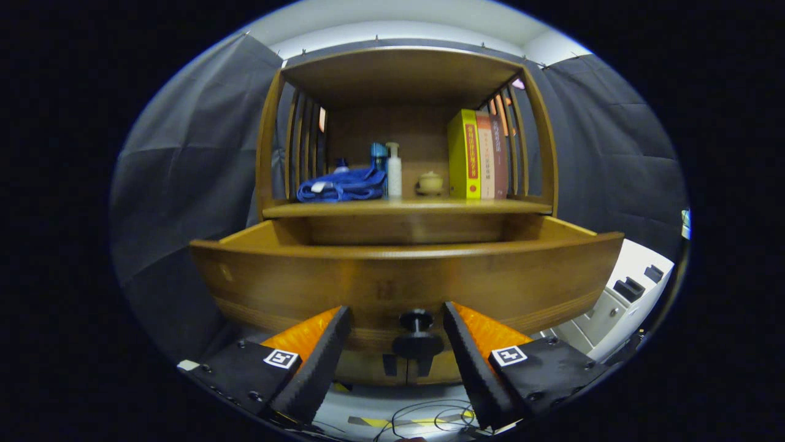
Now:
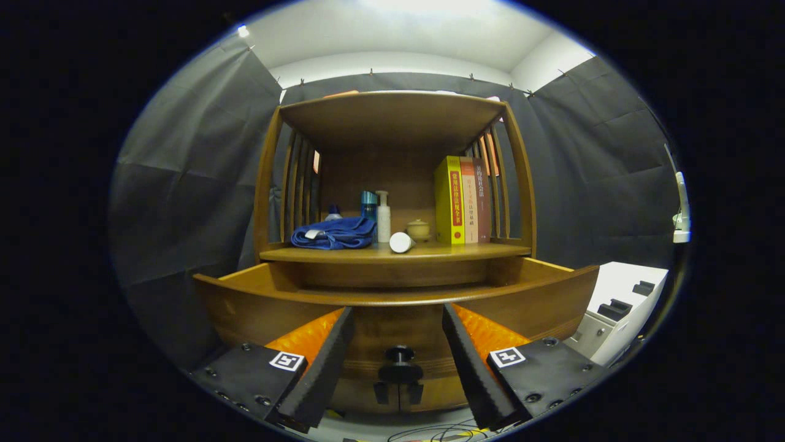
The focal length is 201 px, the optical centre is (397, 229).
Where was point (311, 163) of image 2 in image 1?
[316, 120]
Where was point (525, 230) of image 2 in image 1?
[546, 188]
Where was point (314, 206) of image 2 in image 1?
[321, 164]
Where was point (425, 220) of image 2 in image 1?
[439, 173]
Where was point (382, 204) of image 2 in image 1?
[393, 156]
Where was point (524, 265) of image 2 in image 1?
[545, 224]
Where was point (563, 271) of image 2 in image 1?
[587, 234]
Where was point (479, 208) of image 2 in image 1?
[496, 164]
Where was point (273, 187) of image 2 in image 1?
[278, 150]
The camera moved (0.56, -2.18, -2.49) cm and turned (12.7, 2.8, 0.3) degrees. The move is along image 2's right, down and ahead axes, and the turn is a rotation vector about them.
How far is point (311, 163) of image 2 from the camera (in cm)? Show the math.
Match in image 1: (316, 120)
Lens distortion: too large to triangulate
Depth by eye ≈ 58.6 cm
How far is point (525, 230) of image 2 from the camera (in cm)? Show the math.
Match in image 1: (546, 188)
Lens distortion: too large to triangulate
Depth by eye ≈ 35.3 cm
